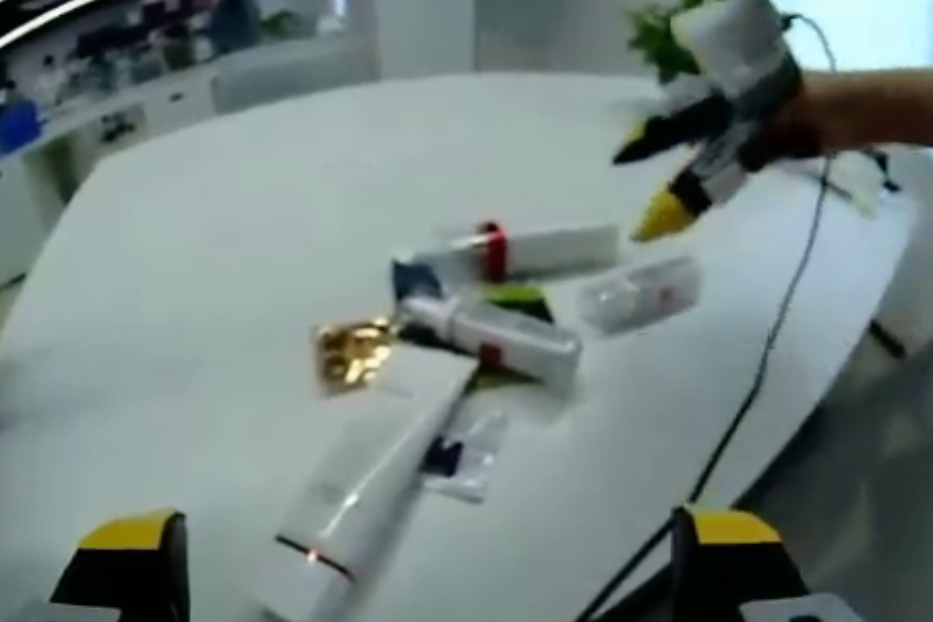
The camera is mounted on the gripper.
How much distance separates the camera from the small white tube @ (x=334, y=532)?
184 mm.
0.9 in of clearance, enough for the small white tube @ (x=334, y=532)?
No.
